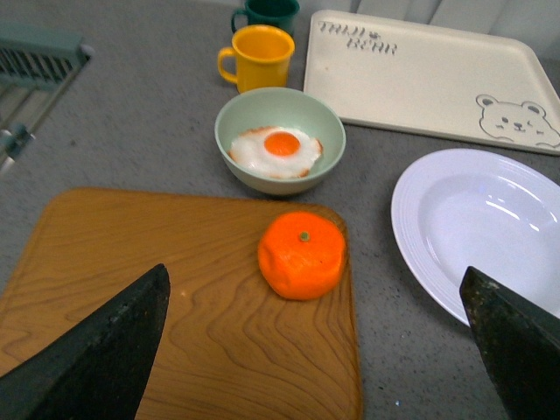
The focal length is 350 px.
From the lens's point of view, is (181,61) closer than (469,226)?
No

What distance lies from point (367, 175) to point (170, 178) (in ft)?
0.734

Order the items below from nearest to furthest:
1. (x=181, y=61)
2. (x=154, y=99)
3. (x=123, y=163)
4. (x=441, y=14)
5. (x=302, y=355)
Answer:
(x=302, y=355) < (x=123, y=163) < (x=154, y=99) < (x=181, y=61) < (x=441, y=14)

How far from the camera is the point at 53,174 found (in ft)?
1.210

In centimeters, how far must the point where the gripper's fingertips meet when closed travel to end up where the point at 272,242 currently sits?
17.1

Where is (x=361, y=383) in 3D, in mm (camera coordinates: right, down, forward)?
(65, 134, 275)

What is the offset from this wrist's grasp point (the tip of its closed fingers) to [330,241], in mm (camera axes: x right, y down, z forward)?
(30, 3, 174)

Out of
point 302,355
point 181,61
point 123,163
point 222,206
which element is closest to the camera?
point 302,355

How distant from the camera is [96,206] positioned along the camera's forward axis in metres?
0.338

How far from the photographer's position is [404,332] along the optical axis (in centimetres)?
30.4

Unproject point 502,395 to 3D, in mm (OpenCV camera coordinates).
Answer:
(54, 44, 84)

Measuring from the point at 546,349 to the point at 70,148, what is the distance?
446 mm

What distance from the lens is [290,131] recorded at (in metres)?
0.408

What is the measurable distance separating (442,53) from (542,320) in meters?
0.615

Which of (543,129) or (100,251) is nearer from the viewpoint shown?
(100,251)

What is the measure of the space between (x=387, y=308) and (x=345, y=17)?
510 millimetres

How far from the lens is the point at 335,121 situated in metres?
0.375

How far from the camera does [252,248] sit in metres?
0.326

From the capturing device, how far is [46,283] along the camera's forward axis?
0.291m

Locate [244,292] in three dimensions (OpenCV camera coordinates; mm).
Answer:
(-30, 67, 302)

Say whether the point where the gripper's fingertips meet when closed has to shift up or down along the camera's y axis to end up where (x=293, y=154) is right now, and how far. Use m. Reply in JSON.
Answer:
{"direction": "up", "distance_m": 0.084}

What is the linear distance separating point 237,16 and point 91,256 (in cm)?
42.0

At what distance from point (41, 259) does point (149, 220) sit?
0.095 m

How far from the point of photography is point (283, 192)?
13.62 inches

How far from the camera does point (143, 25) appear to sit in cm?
55.2

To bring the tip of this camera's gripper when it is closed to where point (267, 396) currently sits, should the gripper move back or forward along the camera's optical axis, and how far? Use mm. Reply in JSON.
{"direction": "forward", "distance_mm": 156}

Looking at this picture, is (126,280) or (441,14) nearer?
(126,280)
